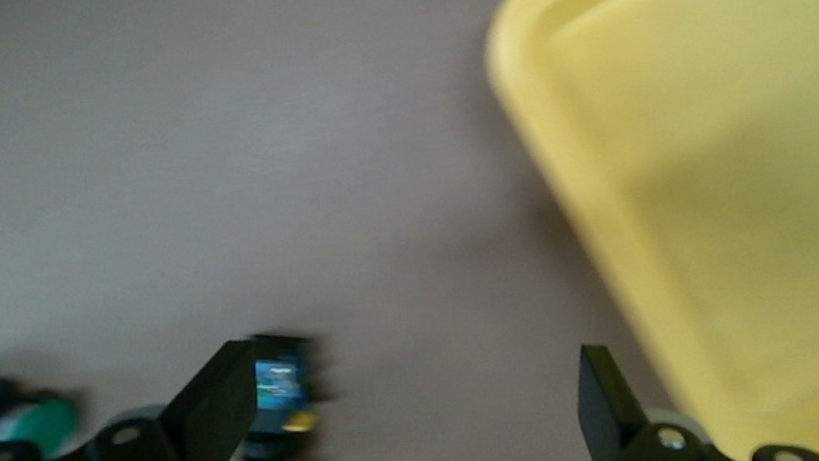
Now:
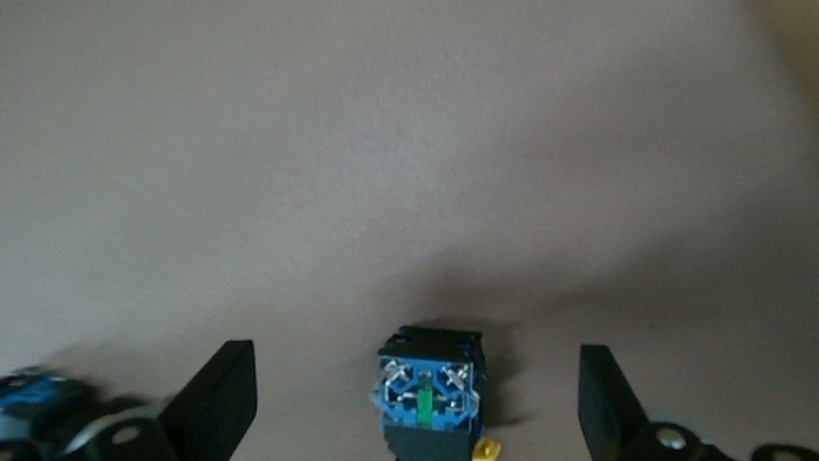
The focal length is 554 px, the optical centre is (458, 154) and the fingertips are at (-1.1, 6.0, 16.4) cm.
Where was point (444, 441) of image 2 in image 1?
[270, 417]
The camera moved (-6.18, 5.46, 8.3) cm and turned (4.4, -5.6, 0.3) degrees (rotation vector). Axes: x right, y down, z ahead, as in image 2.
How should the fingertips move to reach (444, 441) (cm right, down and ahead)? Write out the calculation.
In image 1: (270, 417)
Lens distortion: small
Without the rotation = (270, 417) rotated by (-4.4, 5.6, -0.3) degrees = (324, 464)
Shift in x = 324 - 444 = -120 px
Pixels from centre = 324 - 458 = -134 px
Depth = (focal length * move right - pixels from centre * move ahead) / shift = (554 * (-6.18) - (-134) * 8.3) / (-120) = (-3423.72 - (-1112.2)) / (-120) = -2311.52 / (-120) = 19.3 cm
Right of the camera = (x - centre x) * depth / focal length = (444 - 458) * 19.3 / 554 = -0.5 cm
Down from the camera = (y - centre y) * depth / focal length = (441 - 154) * 19.3 / 554 = 10.0 cm
From the fingertips = (right, down, depth) - fingertips = (-0.5, 10.0, 19.3) - (-1.1, 6.0, 16.4) = (0.6, 4.0, 2.9) cm
Would closing now pinch that exact spot? no
